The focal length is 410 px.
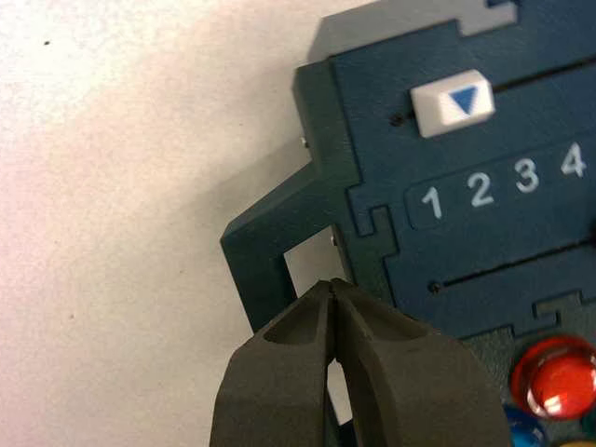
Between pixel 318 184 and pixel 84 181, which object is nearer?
pixel 318 184

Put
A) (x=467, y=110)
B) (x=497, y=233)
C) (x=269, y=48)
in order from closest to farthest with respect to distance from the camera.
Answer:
(x=467, y=110) → (x=497, y=233) → (x=269, y=48)

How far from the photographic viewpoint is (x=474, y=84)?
10.3 cm

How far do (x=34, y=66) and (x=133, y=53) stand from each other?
46mm

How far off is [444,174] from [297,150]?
97mm

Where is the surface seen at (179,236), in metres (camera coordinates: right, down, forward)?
(-0.062, 0.007, 0.212)

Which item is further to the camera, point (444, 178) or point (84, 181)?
point (84, 181)

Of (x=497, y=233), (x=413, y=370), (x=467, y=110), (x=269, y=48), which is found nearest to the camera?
(x=413, y=370)

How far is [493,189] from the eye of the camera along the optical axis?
0.400 ft

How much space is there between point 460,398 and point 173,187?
17.1cm

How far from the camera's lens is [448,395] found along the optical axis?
70 millimetres

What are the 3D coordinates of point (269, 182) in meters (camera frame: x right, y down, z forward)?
(-0.014, -0.021, 0.207)

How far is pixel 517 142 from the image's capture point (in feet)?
0.389

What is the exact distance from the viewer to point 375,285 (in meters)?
0.129

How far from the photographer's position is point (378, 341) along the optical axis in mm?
88

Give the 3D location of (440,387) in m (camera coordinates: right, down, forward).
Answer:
(0.025, 0.029, 0.071)

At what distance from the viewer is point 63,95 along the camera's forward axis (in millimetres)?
192

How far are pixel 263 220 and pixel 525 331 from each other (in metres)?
0.097

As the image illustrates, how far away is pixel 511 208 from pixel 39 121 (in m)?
0.208

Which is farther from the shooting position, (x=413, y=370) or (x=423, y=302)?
(x=423, y=302)

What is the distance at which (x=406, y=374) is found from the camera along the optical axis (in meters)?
0.074

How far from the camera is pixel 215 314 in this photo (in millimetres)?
225
